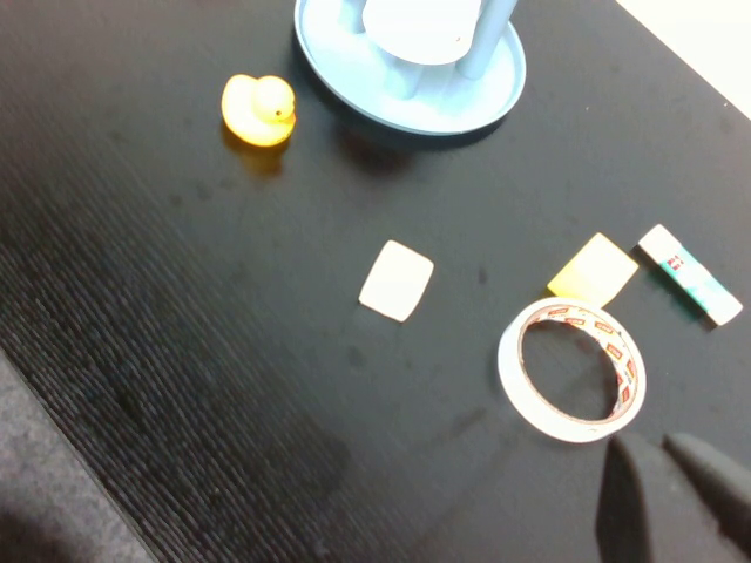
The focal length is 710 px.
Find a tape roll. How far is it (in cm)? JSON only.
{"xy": [584, 317], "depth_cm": 49.7}
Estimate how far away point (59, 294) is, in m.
0.418
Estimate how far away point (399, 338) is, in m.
0.464
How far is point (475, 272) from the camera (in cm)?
50.6
